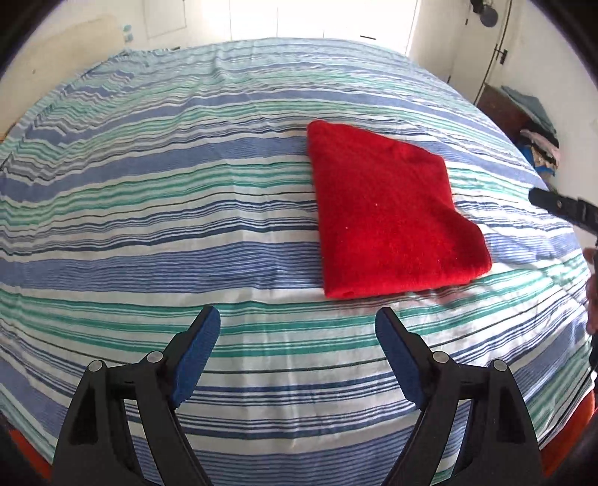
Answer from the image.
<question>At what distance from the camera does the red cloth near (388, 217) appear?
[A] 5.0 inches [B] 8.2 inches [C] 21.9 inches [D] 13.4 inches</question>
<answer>B</answer>
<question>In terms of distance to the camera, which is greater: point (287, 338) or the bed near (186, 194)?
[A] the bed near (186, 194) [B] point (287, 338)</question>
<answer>A</answer>
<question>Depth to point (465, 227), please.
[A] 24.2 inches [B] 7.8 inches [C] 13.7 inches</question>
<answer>B</answer>
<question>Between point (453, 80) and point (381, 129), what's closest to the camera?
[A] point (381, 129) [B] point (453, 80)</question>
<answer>A</answer>
